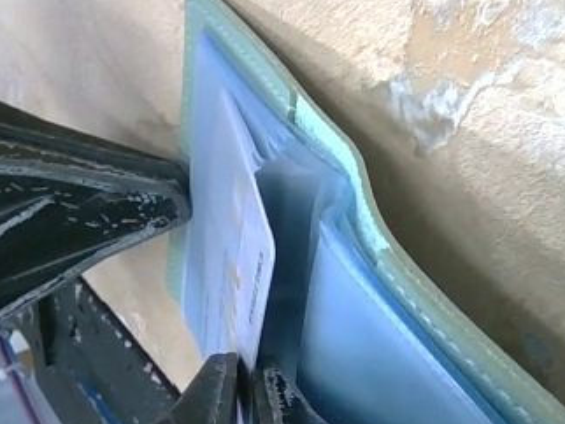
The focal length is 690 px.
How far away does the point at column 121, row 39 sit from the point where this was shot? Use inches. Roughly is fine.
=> 9 inches
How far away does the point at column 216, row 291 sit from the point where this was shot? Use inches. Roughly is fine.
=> 7 inches
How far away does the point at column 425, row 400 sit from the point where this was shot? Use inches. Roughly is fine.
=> 5 inches
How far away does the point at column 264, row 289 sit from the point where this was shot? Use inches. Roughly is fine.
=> 5 inches
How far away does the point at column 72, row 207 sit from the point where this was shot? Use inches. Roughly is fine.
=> 7 inches
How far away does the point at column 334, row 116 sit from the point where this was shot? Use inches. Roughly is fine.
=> 6 inches
